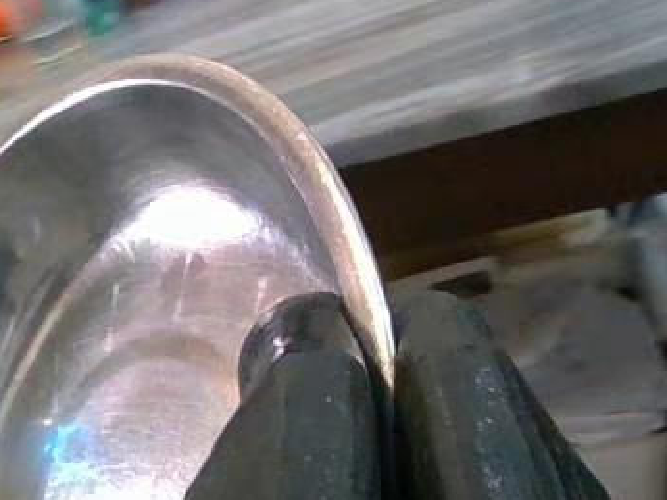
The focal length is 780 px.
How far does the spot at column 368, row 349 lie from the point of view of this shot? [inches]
3.4 inches
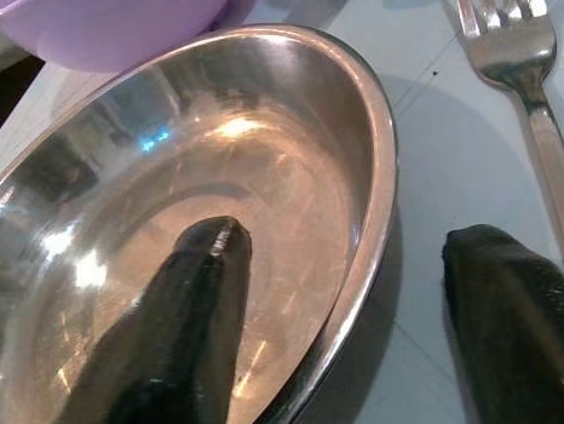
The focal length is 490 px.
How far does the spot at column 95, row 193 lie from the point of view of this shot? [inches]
8.0 inches
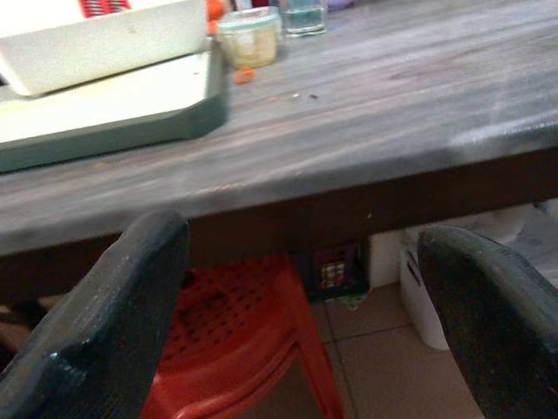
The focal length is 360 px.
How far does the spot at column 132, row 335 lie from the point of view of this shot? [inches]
2.6 inches
